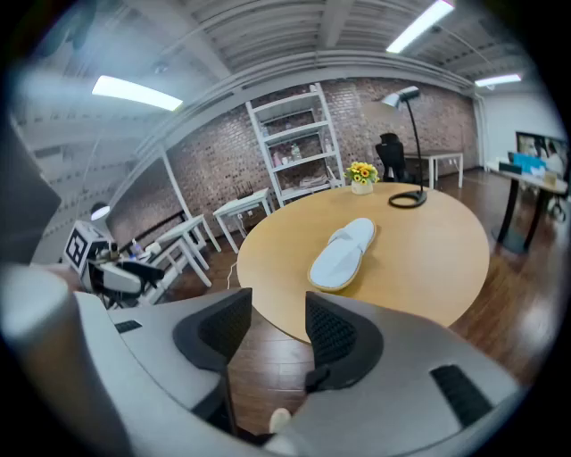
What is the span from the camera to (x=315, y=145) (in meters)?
2.304

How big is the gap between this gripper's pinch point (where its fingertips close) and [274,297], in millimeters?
244

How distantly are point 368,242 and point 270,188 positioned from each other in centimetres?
253.5

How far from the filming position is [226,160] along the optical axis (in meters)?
2.503

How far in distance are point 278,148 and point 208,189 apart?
1.787 meters

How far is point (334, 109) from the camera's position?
199.4cm

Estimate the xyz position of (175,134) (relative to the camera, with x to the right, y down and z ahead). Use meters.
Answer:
(-2.518, -2.131, 2.265)

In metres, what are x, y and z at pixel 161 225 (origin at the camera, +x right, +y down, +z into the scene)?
(-2.588, -0.008, 2.297)

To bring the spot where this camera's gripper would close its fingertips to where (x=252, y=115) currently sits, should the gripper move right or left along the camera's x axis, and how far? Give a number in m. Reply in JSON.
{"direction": "left", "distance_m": 0.420}

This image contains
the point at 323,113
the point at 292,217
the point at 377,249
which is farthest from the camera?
the point at 323,113

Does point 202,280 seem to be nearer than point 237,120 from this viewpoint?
Yes

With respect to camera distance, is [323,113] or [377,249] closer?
[377,249]

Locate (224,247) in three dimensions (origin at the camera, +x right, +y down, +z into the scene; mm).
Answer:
(-1244, 462, 2684)

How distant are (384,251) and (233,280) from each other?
1.760 metres

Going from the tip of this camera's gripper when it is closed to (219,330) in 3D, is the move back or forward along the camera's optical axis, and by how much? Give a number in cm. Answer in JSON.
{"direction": "back", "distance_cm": 4.9}

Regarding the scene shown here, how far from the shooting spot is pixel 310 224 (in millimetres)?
609

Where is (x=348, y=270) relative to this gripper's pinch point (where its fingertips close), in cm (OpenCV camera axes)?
(15.3, 4.9, 17.1)

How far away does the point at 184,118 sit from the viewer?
193.3 centimetres

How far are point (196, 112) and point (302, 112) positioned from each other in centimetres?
224.5

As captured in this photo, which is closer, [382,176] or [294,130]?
[294,130]

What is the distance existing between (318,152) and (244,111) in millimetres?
1662

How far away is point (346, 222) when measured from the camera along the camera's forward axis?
51.7 cm

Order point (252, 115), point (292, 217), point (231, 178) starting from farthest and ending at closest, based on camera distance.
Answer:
point (231, 178) → point (252, 115) → point (292, 217)

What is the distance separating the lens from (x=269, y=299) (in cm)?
31.2

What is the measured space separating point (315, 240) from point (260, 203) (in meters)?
2.503

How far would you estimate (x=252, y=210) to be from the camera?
2925 mm

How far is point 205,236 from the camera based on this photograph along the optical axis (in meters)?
3.292
